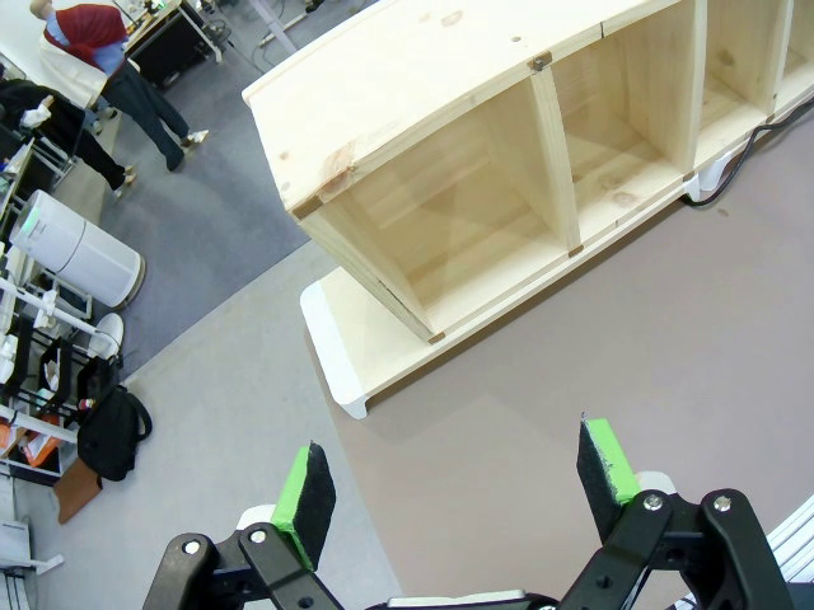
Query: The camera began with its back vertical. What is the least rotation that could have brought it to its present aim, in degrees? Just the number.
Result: 57
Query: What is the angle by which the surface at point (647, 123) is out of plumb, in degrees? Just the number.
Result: 1
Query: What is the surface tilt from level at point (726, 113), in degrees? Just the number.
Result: 3
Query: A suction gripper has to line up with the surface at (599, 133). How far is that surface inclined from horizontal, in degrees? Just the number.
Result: 4
